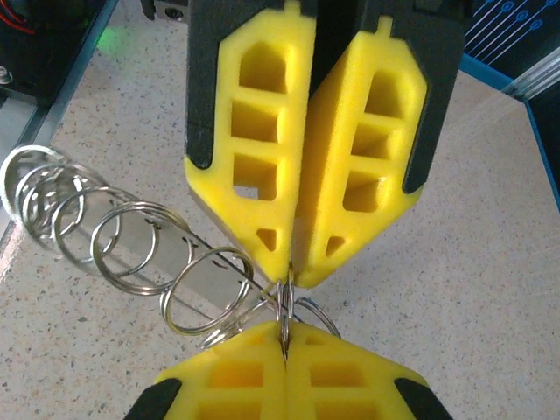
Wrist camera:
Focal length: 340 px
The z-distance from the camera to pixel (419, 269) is 384 mm.
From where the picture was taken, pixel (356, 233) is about 85 mm away.
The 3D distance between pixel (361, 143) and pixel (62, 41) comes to 337 mm.
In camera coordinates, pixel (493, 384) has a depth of 364 mm.
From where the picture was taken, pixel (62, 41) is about 304 mm away.
